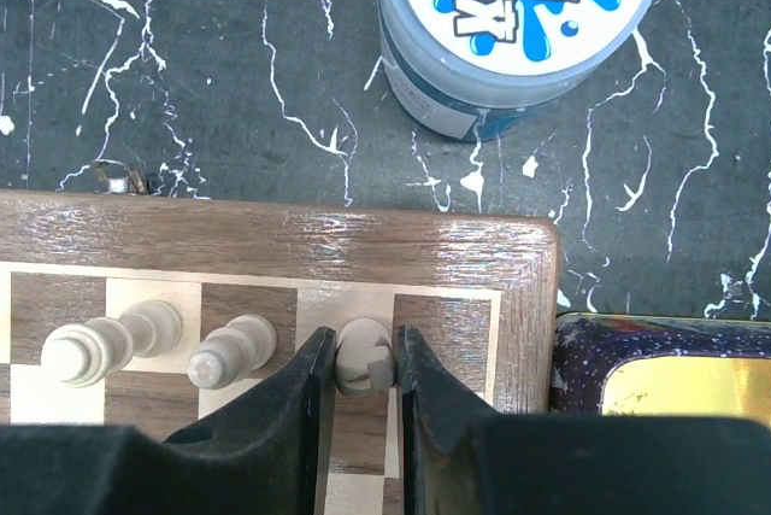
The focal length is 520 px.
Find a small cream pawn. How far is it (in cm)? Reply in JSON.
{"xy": [234, 350], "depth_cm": 13.3}
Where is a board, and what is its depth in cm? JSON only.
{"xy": [53, 259], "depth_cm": 16.4}
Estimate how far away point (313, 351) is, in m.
0.119
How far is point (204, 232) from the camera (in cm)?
16.4
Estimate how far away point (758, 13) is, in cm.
18.4
